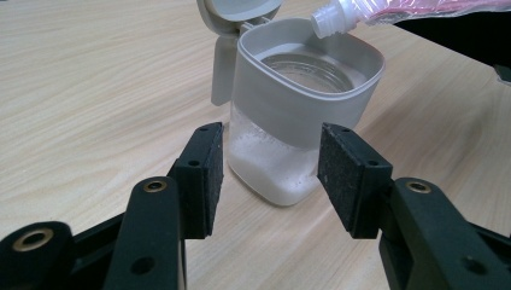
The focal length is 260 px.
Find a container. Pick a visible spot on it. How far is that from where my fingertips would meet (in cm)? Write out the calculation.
Where the fingertips would meet: at (278, 149), depth ~ 11.2 cm
Container: at (304, 93), depth ~ 11.9 cm
Ahead = object depth - fingertip depth = 11.9 - 11.2 = 0.7 cm
Right of the fingertips ~ 1.2 cm
Down from the fingertips ~ -2.5 cm
Distance = sqrt(ahead**2 + right**2 + down**2) = sqrt(0.7**2 + 1.2**2 + (-2.5)**2) = 2.9 cm
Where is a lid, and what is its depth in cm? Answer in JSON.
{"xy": [224, 13], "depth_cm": 15.0}
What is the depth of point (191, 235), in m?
0.08
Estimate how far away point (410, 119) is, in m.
0.29
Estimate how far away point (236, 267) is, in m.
0.16
